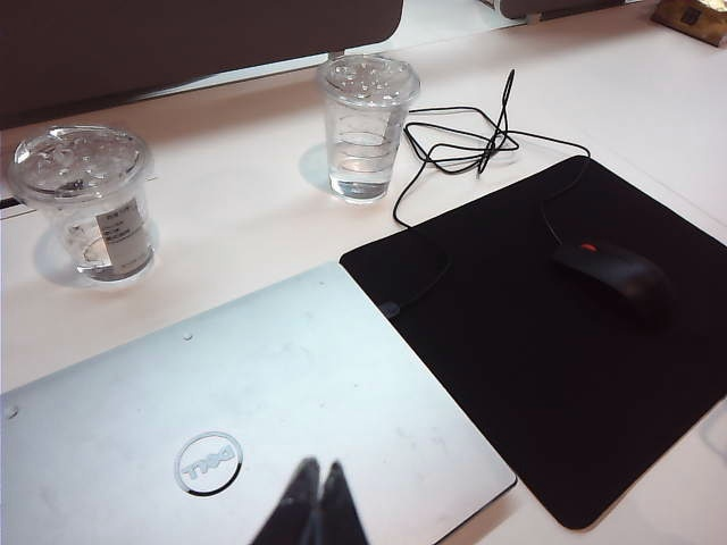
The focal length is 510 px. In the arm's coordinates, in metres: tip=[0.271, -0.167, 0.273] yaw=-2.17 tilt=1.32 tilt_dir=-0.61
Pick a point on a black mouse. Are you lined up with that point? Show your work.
Black mouse: pixel (642, 284)
Going straight down, the gripper lands: below the picture
Gap right in the picture ≈ 0.249 m
Gap up in the picture ≈ 0.281 m
Picture right, in the arm's axes = (cos(yaw), sin(yaw)) = (cos(-2.17), sin(-2.17)) = (-0.564, -0.826)
Picture up, in the arm's axes = (-sin(yaw), cos(yaw)) = (0.826, -0.564)
Move = gap right × picture right + gap up × picture up = 0.249 × (-0.564, -0.826) + 0.281 × (0.826, -0.564) = (0.092, -0.364) m
Target = tip + move = (0.271, -0.167) + (0.092, -0.364) = (0.363, -0.531) m
Distance to move = √(0.092² + (-0.364)²) = 0.375 m
Lined up (within 0.02 m)? 0.375 ≥ 0.02, so no
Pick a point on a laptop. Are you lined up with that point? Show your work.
Laptop: pixel (173, 437)
Going straight down, the gripper lands: below the picture
Gap right in the picture ≈ -0.110 m
Gap up in the picture ≈ 0.126 m
Picture right, in the arm's axes = (cos(yaw), sin(yaw)) = (cos(-2.17), sin(-2.17)) = (-0.564, -0.826)
Picture up, in the arm's axes = (-sin(yaw), cos(yaw)) = (0.826, -0.564)
Move = gap right × picture right + gap up × picture up = -0.110 × (-0.564, -0.826) + 0.126 × (0.826, -0.564) = (0.166, 0.020) m
Target = tip + move = (0.271, -0.167) + (0.166, 0.020) = (0.437, -0.147) m
Distance to move = √(0.166² + 0.020²) = 0.167 m
Lined up (within 0.02 m)? 0.167 ≥ 0.02, so no
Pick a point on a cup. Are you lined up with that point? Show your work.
Cup: pixel (369, 90)
Going straight down, the gripper lands: below the picture
Gap right in the picture ≈ 0.005 m
Gap up in the picture ≈ 0.406 m
Picture right, in the arm's axes = (cos(yaw), sin(yaw)) = (cos(-2.17), sin(-2.17)) = (-0.564, -0.826)
Picture up, in the arm's axes = (-sin(yaw), cos(yaw)) = (0.826, -0.564)
Move = gap right × picture right + gap up × picture up = 0.005 × (-0.564, -0.826) + 0.406 × (0.826, -0.564) = (0.333, -0.233) m
Target = tip + move = (0.271, -0.167) + (0.333, -0.233) = (0.604, -0.400) m
Distance to move = √(0.333² + (-0.233)²) = 0.406 m
Lined up (within 0.02 m)? 0.406 ≥ 0.02, so no
